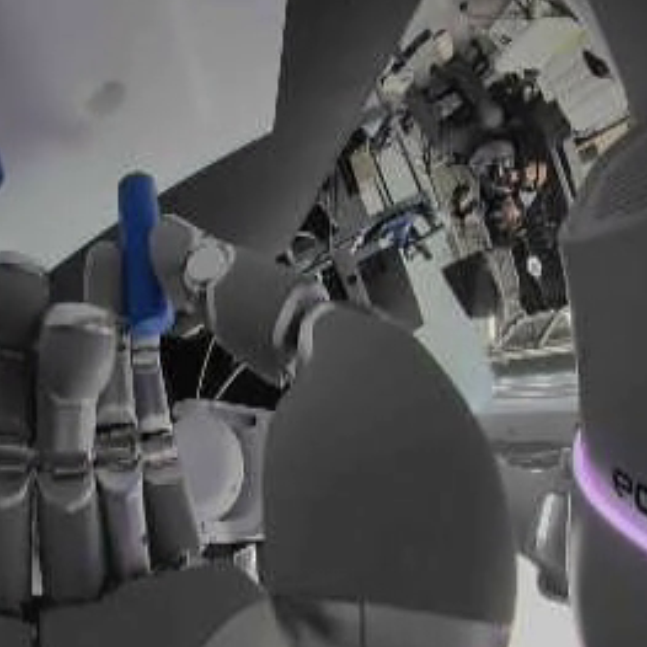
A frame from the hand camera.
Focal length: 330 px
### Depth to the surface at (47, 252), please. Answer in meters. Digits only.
0.156

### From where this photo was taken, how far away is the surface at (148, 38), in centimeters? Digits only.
9.1

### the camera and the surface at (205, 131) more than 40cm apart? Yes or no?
no

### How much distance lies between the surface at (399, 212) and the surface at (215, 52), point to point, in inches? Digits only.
50.3

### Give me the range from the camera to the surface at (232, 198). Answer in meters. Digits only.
0.282

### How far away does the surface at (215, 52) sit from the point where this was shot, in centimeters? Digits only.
12.1

